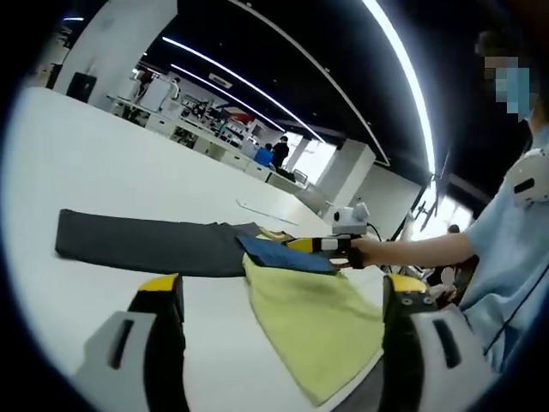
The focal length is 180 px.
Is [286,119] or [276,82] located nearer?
[276,82]

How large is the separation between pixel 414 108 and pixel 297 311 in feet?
10.451

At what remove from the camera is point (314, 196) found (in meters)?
3.197

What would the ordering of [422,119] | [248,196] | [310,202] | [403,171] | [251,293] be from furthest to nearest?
[403,171]
[310,202]
[422,119]
[248,196]
[251,293]

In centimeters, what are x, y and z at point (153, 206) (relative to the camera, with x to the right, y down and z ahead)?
(-25.1, 0.9, 28.7)

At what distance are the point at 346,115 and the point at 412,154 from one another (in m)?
1.803

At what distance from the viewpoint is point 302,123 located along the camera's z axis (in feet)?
16.690

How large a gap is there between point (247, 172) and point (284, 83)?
265.4 centimetres

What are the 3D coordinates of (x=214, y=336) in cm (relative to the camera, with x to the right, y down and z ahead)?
(-7.4, 14.8, 14.6)

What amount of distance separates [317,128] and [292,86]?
190.3cm

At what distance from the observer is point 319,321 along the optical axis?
25.5cm

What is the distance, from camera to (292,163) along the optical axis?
19.047ft

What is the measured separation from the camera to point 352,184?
444.0 cm

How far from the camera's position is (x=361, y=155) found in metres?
4.166

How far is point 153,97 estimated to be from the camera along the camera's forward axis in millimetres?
1400

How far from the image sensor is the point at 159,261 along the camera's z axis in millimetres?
193

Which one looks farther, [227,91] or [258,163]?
[227,91]
